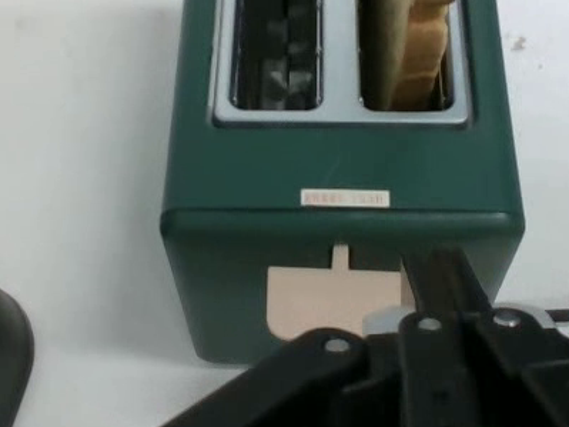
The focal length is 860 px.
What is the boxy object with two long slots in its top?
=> It is a two-slot toaster.
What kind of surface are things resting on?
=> A plain white surface
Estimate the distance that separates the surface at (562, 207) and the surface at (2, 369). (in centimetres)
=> 29.1
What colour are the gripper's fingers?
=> Black
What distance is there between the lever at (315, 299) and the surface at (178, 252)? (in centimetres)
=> 5.1
